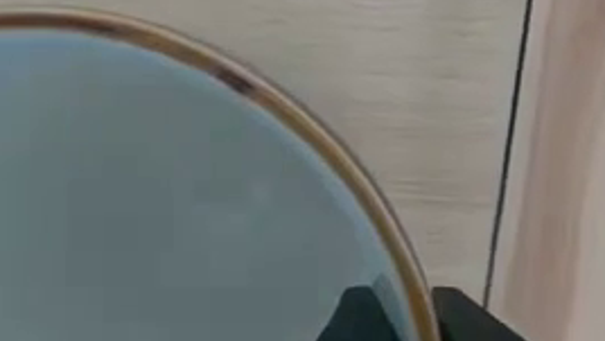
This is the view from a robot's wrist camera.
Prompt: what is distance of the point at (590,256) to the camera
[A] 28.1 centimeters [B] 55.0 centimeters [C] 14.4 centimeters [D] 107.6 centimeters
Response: A

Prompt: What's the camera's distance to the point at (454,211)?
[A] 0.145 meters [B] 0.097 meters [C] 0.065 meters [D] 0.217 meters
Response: D

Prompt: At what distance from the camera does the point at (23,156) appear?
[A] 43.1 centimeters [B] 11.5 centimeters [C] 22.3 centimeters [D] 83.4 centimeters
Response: B

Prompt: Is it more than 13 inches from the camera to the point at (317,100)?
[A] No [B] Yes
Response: A

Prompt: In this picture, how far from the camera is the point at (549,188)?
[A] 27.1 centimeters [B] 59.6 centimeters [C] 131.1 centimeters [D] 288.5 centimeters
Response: A

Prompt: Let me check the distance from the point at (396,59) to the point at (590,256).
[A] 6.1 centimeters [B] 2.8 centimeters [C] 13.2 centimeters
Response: C

